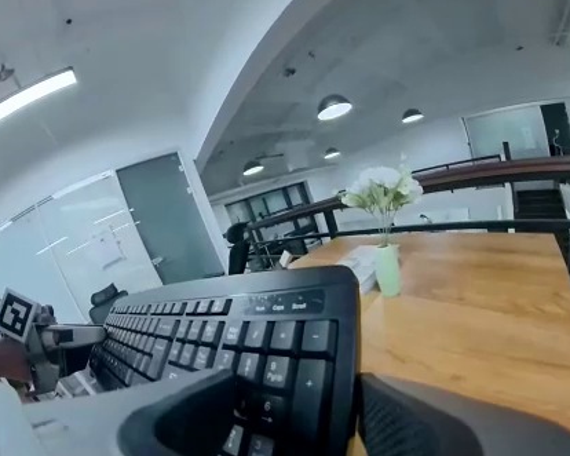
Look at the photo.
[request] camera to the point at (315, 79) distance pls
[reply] 3.71 m
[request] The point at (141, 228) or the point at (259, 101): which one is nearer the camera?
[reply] the point at (141, 228)
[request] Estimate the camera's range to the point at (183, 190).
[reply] 2.88 m
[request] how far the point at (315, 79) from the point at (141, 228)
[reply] 3.93 m
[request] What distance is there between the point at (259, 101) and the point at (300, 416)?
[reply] 4.75 m
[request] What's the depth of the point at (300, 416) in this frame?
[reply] 0.06 m
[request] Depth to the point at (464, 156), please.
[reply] 4.27 m
